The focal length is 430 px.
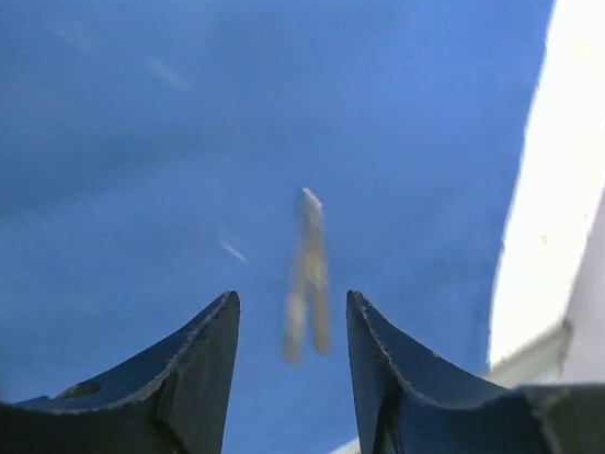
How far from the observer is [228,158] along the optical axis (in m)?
0.224

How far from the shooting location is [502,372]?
528 millimetres

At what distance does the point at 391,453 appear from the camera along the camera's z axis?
2.71 inches

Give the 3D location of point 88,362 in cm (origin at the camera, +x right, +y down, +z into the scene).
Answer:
(-11.1, 7.0, 22.4)

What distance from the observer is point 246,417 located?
307 mm

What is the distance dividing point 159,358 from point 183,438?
18mm

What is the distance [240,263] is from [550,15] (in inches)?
12.12

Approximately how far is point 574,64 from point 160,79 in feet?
1.211

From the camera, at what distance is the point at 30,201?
0.182 meters

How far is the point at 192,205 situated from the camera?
221 mm

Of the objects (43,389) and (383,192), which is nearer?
(43,389)

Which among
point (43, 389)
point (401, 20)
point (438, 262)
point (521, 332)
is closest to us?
point (43, 389)

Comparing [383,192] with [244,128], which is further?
[383,192]

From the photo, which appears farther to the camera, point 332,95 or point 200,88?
point 332,95

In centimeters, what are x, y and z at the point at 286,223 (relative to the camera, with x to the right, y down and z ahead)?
(-0.9, -0.2, 25.7)

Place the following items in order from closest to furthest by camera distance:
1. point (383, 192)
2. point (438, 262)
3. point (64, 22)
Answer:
point (64, 22), point (383, 192), point (438, 262)

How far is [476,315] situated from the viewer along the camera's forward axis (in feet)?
1.410

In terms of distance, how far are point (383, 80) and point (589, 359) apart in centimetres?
57.9

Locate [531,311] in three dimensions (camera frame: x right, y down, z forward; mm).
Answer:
(283, 105, 516)

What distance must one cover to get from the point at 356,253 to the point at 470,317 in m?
0.197

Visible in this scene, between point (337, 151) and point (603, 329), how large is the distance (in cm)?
54.2

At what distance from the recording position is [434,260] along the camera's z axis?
357 mm

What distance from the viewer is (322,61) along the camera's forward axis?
9.30 inches
